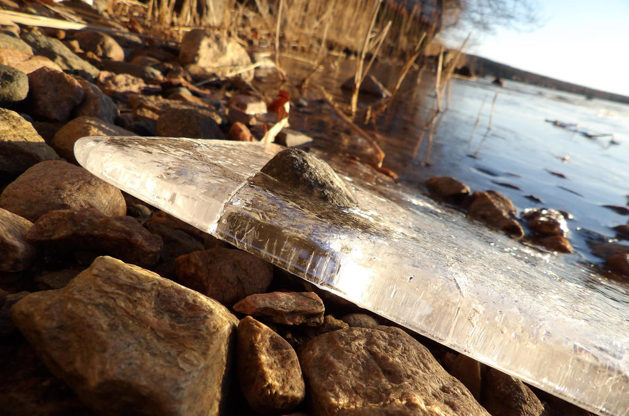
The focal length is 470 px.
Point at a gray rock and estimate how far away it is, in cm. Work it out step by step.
Pixel: (308, 177)
Endpoints: (272, 158), (356, 201)
Span in the image = sqrt((356 - 272)**2 + (201 - 158)**2) = 94 px
Actual span ~ 7.7 cm
Depth = focal length * actual span / span in the image = 470 * 7.7 / 94 = 38.5 cm
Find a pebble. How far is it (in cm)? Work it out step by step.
Pixel: (94, 237)
Endpoints: (31, 228), (160, 246)
Span in the image = sqrt((160 - 31)**2 + (246 - 228)**2) = 130 px
Actual span ~ 8.2 cm
Depth = focal length * actual span / span in the image = 470 * 8.2 / 130 = 29.6 cm
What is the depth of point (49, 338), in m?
0.22
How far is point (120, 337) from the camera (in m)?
0.22
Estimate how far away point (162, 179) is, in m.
0.30
